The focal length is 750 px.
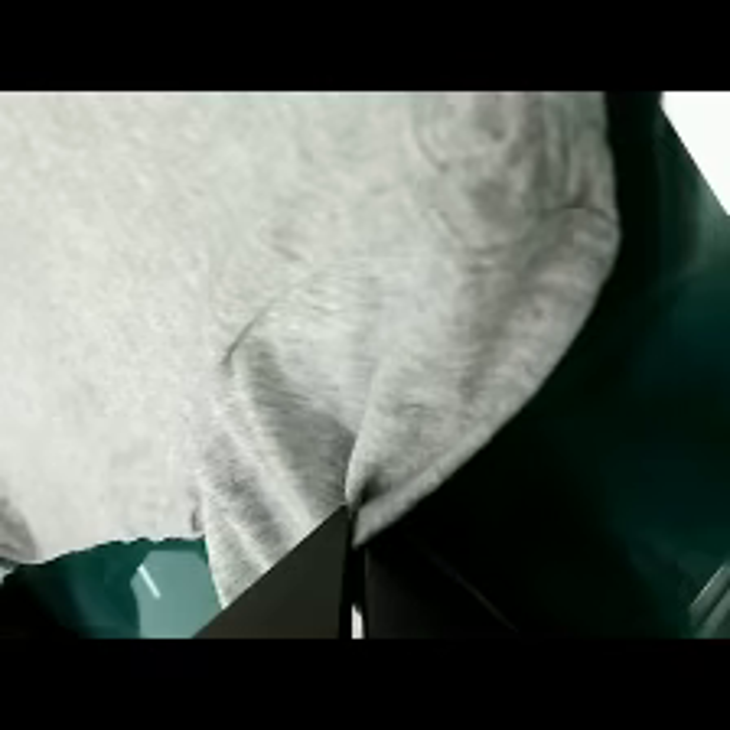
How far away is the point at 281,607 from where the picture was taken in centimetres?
11.7

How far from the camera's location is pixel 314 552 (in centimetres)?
13.7

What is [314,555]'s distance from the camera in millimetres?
136

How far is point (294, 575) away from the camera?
0.419ft

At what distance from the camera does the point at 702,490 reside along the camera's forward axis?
13.1cm

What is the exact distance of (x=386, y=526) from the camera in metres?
0.149
